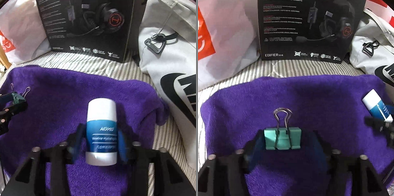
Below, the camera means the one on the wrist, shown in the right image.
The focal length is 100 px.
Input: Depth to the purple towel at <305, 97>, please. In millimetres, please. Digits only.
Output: 149
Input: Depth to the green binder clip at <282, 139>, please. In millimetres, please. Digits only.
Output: 104
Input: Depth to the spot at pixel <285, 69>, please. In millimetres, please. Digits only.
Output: 201
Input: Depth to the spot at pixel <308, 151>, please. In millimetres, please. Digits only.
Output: 112
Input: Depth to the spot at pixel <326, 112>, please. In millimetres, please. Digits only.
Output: 147
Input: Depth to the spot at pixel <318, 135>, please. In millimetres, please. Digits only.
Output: 98
